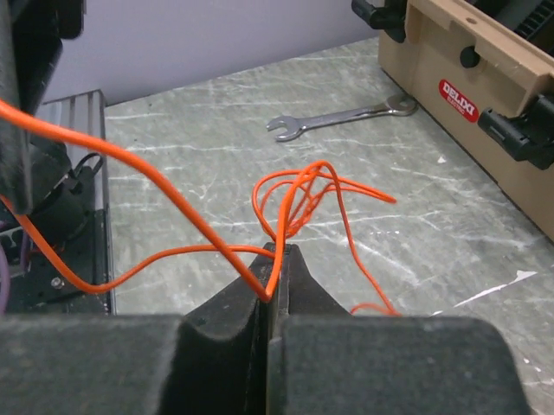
[request] If I'm looking through this camera, how far away is the point at (x=488, y=144) (m)? Answer in JSON.
[reply] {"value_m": 0.435}
[request] How much further from the camera does the point at (x=499, y=104) appear to be than the point at (x=9, y=133) (m)? Answer in JSON.
[reply] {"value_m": 0.323}
[request] Of the two, the point at (x=209, y=121) and the point at (x=487, y=284), which is closest to the camera? Answer in JSON.
[reply] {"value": "point at (x=487, y=284)"}
[request] Along the viewing direction, how far away is the point at (x=263, y=61) (m)? Answer in JSON.
[reply] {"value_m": 0.710}
[request] Work out how far the point at (x=164, y=229) is from the camera's viewpoint. [m] Answer in JSON.
[reply] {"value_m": 0.469}
